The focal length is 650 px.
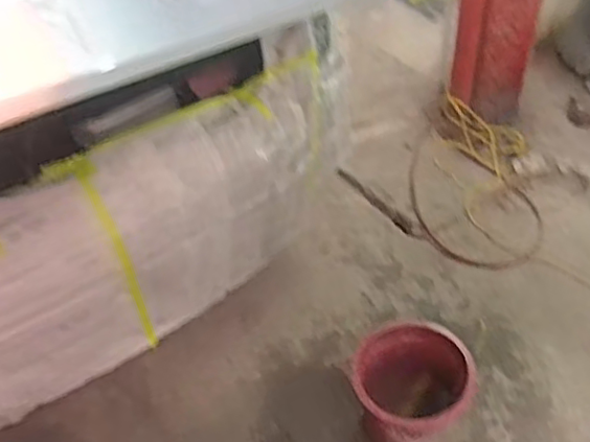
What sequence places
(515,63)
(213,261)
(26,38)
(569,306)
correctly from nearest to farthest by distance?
1. (26,38)
2. (213,261)
3. (569,306)
4. (515,63)

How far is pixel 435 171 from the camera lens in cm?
209.4

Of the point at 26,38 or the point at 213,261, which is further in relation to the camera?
the point at 213,261

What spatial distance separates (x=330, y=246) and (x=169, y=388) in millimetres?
605

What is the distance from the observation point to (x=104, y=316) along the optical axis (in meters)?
1.40

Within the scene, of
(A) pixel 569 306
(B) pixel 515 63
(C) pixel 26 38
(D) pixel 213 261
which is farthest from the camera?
(B) pixel 515 63

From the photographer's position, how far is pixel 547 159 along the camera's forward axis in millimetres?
2129

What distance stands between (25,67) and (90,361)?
3.320 feet

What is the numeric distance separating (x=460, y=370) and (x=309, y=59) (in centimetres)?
76.8

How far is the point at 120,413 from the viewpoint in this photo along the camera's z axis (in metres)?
1.57

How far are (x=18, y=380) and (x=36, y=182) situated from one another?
1.420 feet

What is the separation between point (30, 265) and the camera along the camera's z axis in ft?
4.09

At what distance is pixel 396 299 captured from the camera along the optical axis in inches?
71.28

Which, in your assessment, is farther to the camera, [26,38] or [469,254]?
[469,254]

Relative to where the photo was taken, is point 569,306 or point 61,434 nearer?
point 61,434

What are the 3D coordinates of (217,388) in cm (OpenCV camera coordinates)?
(-18.6, 41.8, 165.4)

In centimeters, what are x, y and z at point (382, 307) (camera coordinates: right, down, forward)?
(24.9, 24.1, 177.9)

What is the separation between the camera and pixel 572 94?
88.52 inches

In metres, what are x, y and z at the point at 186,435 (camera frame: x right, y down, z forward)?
(-0.246, 0.504, 1.563)

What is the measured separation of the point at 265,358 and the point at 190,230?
50.1 cm

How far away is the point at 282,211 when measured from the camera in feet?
5.30

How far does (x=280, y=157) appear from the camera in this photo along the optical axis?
1479 mm

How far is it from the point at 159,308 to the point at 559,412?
1.00 meters
